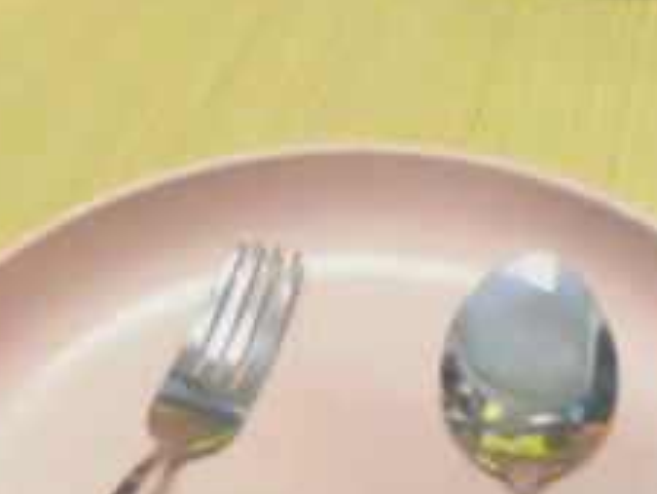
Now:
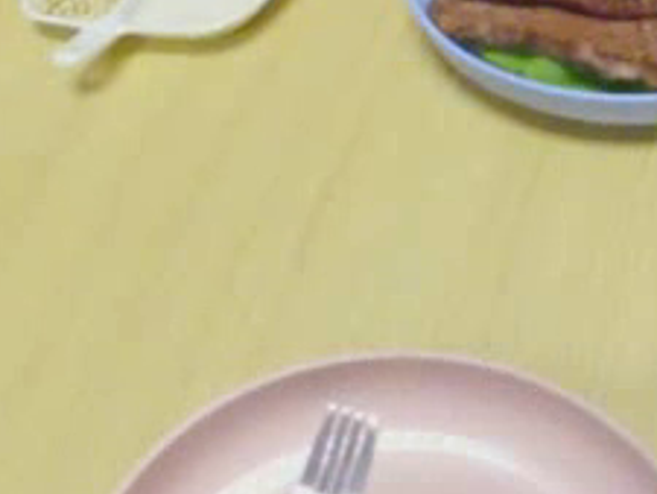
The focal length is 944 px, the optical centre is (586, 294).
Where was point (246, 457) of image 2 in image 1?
[111, 296]
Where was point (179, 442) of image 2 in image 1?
[17, 258]
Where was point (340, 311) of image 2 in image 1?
[259, 148]
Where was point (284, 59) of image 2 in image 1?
out of view
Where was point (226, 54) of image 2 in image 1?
out of view
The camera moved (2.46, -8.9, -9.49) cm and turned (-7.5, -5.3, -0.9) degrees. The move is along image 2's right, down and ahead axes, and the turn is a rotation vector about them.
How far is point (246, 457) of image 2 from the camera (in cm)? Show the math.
Same point in image 1: (111, 296)
Lens distortion: too large to triangulate
Depth by eye ~ 29.5 cm
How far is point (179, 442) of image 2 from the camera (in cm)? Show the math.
Same point in image 1: (17, 258)
Lens distortion: too large to triangulate
Depth by eye ~ 27.9 cm
